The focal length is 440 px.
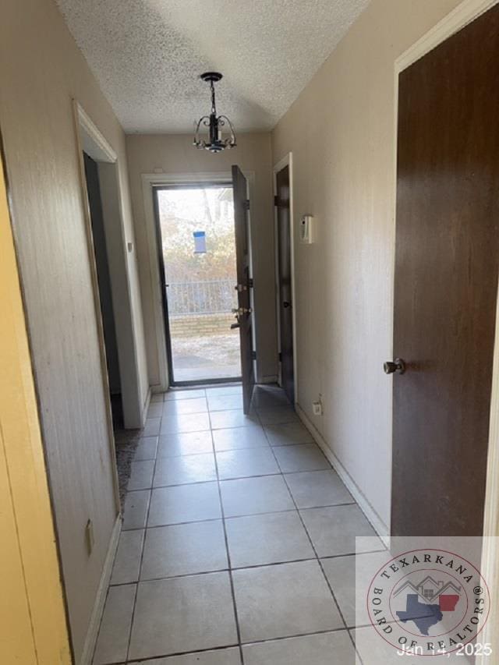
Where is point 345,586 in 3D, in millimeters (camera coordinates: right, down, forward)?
(405, 1070, 1853)

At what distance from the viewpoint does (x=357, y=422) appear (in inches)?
93.4

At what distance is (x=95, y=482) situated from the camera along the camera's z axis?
1898mm

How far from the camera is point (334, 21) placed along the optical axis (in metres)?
2.03

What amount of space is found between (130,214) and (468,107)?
10.4ft

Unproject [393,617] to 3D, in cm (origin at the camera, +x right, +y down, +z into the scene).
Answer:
(56, 111, 171)

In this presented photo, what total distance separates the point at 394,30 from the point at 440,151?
0.63m

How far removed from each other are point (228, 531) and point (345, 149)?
6.70 ft

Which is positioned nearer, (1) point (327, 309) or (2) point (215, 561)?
(2) point (215, 561)

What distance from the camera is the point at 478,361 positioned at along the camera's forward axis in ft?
4.21

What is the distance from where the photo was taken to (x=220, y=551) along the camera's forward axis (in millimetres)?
2100

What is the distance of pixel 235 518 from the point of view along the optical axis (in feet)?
7.68

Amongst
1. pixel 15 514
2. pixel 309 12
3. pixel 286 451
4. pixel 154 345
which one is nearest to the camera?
pixel 15 514

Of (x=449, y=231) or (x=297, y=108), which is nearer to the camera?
(x=449, y=231)

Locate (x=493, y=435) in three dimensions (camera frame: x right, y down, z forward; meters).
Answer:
(0.68, 0.29, 1.24)

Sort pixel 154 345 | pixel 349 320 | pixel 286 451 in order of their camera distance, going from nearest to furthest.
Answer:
pixel 349 320 < pixel 286 451 < pixel 154 345

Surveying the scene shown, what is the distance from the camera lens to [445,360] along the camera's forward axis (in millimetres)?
1449

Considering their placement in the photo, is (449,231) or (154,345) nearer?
(449,231)

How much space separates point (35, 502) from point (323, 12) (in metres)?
2.24

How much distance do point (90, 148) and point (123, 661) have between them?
8.43 ft

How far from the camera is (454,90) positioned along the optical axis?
4.26 ft

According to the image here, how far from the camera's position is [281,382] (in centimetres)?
437

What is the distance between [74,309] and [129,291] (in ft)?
5.52
